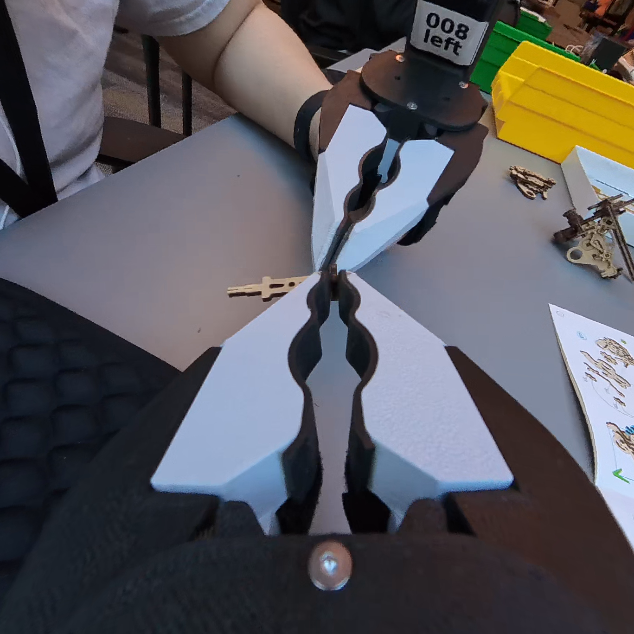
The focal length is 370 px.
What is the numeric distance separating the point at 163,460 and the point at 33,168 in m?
0.233

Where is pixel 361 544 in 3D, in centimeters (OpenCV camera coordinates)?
(0.7, 3.2, 5.3)

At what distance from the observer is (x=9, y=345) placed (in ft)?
0.526

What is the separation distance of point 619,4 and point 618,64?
18.365 ft

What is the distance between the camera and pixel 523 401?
231 mm

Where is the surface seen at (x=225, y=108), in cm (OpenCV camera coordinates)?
(-47.4, -110.5, 196.5)

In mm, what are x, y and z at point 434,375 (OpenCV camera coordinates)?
(27, 13, 85)

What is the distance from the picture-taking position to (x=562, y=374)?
0.255m

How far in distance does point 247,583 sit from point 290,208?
0.283 metres

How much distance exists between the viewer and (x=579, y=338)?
0.283m

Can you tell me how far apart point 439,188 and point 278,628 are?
0.588ft

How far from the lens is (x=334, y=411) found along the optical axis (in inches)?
7.74

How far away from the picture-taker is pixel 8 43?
0.181 meters

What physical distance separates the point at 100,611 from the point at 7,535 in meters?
0.107

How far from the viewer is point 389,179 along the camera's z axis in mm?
198

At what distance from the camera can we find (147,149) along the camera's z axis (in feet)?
1.615

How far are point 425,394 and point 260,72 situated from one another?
36.5cm

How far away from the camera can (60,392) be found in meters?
0.154
